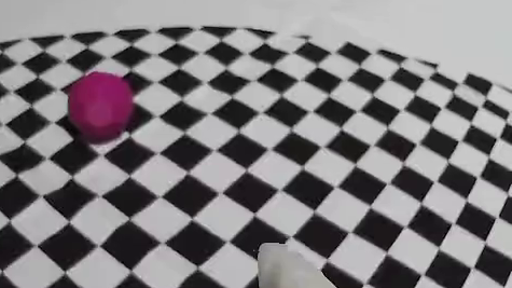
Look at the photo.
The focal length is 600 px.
What's the grasp width for the pink ball at (100, 99)?
=> Roughly 0.032 m
Where along the depth axis is the pink ball at (100, 99), counting from the camera?
=> Roughly 0.280 m
Estimate the camera's range to the checkered cloth at (104, 259).
=> Roughly 0.249 m
